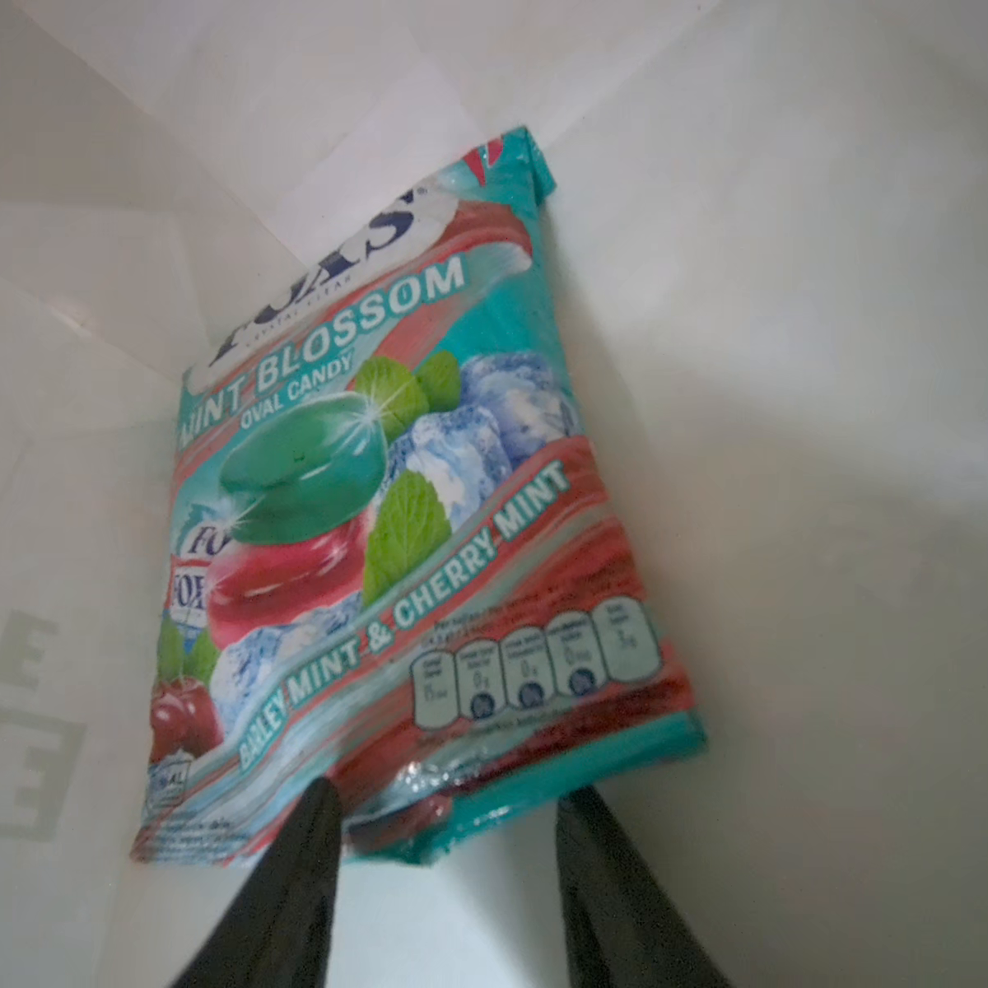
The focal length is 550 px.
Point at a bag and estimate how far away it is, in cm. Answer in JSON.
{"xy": [407, 636], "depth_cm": 10.8}
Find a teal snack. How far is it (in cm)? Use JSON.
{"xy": [304, 475], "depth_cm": 13.1}
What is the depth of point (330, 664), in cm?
11.5
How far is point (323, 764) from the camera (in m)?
0.107
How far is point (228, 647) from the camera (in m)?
0.130
